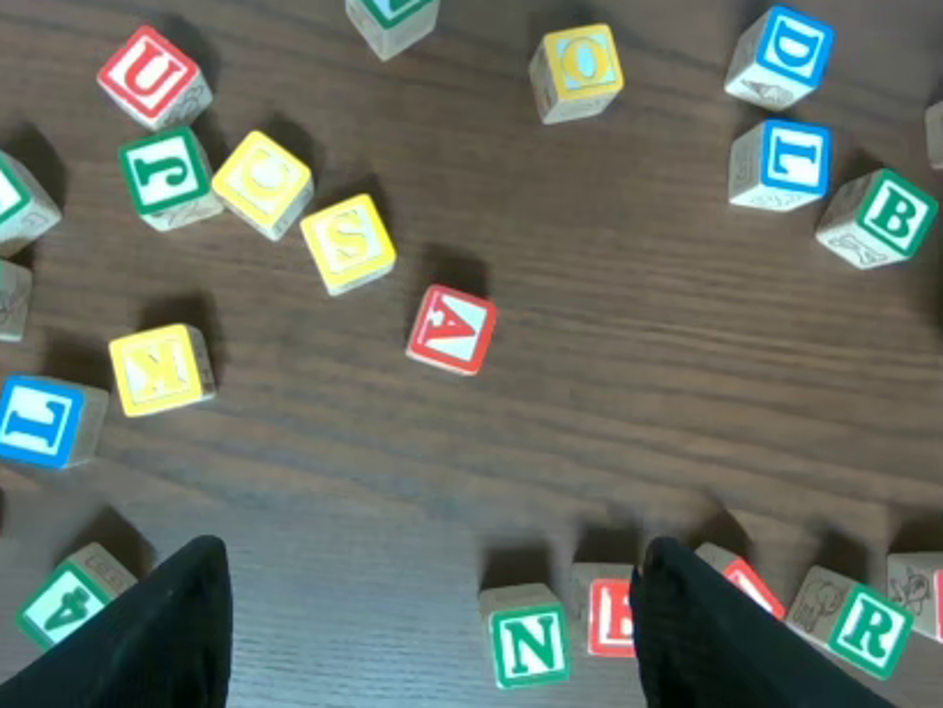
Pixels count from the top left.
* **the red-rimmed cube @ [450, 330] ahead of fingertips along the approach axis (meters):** 0.194
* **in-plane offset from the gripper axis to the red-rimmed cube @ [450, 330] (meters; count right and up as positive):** (0.010, -0.064)
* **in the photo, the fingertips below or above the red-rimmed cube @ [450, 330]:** below
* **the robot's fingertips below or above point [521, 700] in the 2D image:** above
